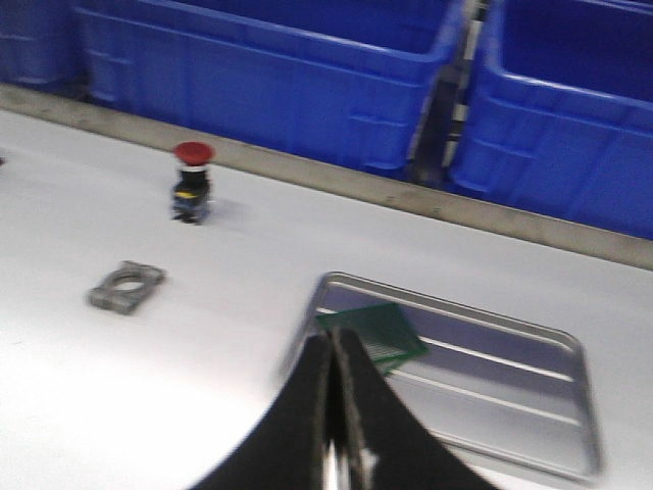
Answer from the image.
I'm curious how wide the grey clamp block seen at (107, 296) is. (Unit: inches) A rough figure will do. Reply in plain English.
The true width of the grey clamp block seen at (107, 296) is 2 inches.
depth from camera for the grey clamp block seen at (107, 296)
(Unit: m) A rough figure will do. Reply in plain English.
The camera sees the grey clamp block seen at (107, 296) at a depth of 0.39 metres.
